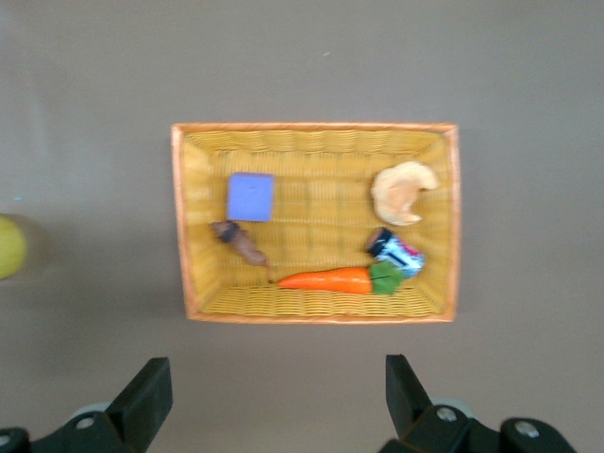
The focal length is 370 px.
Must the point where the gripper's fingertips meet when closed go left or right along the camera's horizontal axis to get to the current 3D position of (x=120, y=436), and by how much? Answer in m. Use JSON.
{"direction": "left", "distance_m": 0.043}

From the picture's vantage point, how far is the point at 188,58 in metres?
0.546

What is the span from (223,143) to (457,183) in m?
0.336

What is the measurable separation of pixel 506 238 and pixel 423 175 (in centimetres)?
18.9

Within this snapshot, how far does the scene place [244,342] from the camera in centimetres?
59.8

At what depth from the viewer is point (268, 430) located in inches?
24.23

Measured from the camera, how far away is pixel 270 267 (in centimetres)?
57.7

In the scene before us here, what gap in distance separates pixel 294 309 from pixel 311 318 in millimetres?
31

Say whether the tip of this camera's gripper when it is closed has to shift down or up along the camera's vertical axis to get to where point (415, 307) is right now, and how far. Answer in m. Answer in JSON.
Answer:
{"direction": "down", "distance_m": 0.059}

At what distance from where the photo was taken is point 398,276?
546 mm

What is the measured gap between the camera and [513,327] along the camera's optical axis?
1.930 ft

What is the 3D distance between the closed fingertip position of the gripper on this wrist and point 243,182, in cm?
37.1

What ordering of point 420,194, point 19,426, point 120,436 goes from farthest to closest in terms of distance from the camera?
1. point 19,426
2. point 420,194
3. point 120,436

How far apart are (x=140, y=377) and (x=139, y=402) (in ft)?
0.041

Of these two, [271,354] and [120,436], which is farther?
[271,354]

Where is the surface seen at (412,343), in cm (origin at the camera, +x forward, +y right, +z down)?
(59.4, 17.7, 18.9)

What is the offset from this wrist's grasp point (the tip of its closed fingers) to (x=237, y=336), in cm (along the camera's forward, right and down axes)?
(43.4, -9.9, 11.8)

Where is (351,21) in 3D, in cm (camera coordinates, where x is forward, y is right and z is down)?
(53.5, 7.0, -30.5)

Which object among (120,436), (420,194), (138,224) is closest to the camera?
(120,436)

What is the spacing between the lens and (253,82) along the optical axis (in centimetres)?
54.9

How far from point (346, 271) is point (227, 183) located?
0.227 m

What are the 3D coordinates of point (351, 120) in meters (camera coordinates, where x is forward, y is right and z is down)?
(0.553, 0.071, -0.163)

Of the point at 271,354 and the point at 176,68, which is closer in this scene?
the point at 176,68

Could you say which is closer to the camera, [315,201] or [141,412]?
[141,412]

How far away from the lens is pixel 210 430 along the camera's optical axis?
61.8 centimetres

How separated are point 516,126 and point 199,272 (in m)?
0.524

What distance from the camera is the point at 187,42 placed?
0.544m
